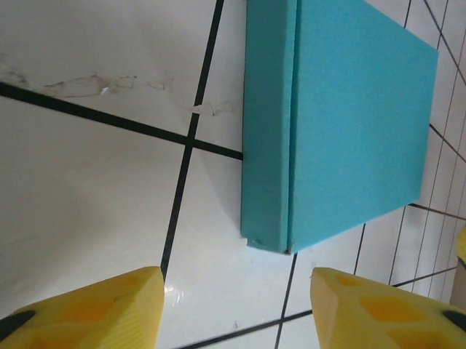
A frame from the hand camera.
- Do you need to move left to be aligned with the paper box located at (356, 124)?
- No.
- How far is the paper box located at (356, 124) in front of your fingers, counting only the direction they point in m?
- 0.091 m.
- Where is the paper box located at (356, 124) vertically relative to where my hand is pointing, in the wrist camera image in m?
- Up 0.026 m.
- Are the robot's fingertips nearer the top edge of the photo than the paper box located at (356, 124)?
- No.
